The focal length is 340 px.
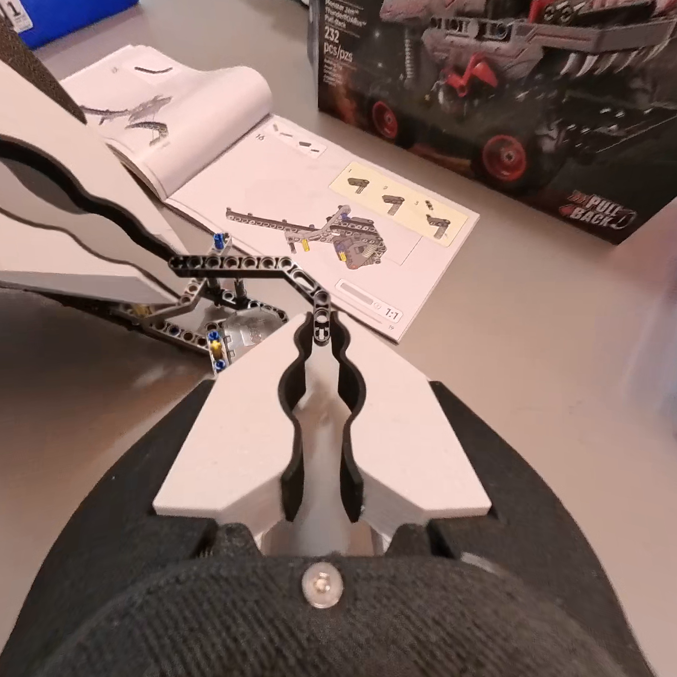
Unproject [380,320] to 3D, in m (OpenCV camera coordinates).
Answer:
(0.026, -0.011, 0.217)

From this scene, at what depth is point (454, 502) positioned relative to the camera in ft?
0.21

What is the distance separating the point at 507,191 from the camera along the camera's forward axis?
0.892 feet

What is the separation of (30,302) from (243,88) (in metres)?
0.22

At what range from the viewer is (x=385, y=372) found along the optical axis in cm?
9.8

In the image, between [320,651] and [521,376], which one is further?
[521,376]

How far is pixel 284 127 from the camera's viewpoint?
0.29m

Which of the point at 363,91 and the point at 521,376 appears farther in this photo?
the point at 363,91

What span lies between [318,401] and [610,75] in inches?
9.28

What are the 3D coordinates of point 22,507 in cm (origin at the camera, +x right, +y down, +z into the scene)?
(-15.5, 8.3, 16.0)

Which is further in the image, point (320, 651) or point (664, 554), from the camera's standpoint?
point (664, 554)

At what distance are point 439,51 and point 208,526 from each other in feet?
0.94

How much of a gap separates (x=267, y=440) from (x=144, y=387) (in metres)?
0.15

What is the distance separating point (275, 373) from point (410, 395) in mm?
37

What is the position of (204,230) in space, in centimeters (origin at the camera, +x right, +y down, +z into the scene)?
(-9.5, -7.6, 24.2)

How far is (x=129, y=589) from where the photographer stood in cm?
4.7

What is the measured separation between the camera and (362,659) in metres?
0.04

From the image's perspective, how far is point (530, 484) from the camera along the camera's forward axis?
0.228ft

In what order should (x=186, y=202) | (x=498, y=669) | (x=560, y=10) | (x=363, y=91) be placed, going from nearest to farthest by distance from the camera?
1. (x=498, y=669)
2. (x=560, y=10)
3. (x=186, y=202)
4. (x=363, y=91)

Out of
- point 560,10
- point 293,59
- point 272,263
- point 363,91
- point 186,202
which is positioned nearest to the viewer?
point 272,263

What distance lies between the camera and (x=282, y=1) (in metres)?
0.39

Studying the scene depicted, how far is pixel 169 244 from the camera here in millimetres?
150

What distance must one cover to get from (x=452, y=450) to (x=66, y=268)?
0.460 feet
